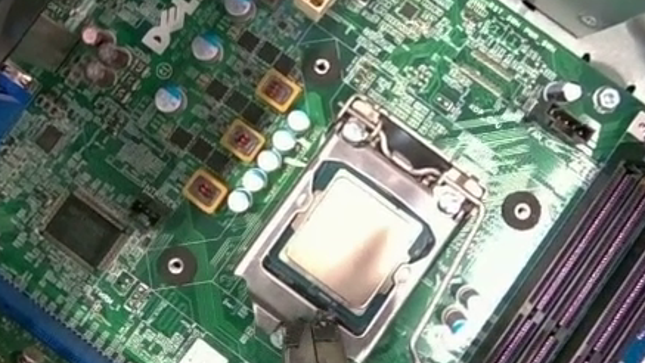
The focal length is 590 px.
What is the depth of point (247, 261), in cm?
17.4
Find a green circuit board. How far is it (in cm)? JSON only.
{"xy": [434, 49], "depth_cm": 18.3}
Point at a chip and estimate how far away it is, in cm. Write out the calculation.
Location: (80, 229)
Opposite edges: (56, 211), (115, 256)
Span in pixels = √((115 - 56)² + (256 - 211)²) = 74 px
Real span ≈ 2.2 cm
Distance = focal length × real span / span in pixels = 590 × 2.2 / 74 = 17.5 cm
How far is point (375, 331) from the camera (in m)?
0.171
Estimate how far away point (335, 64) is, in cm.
18.3
